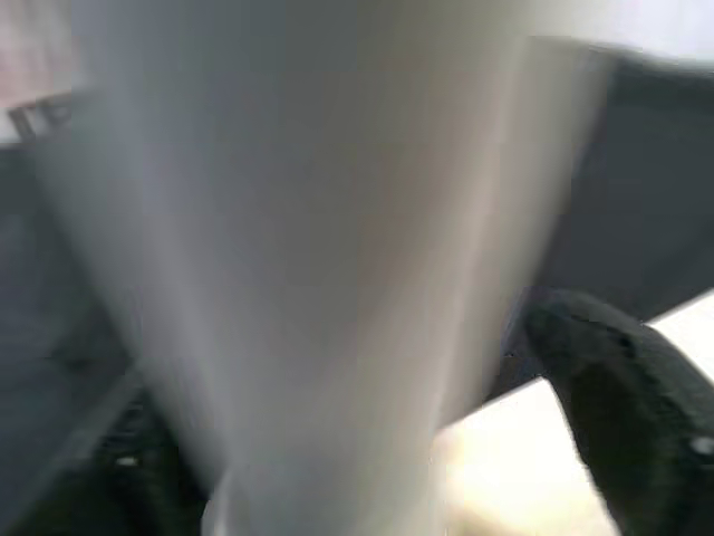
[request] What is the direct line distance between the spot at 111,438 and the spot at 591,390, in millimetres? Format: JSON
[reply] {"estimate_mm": 75}
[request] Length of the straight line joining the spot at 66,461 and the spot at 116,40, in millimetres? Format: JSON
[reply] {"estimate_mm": 54}
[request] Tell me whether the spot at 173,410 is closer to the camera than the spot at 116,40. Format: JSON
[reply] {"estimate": false}
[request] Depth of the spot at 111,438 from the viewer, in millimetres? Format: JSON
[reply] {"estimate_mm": 64}
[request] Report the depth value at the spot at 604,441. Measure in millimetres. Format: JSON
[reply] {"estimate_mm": 73}
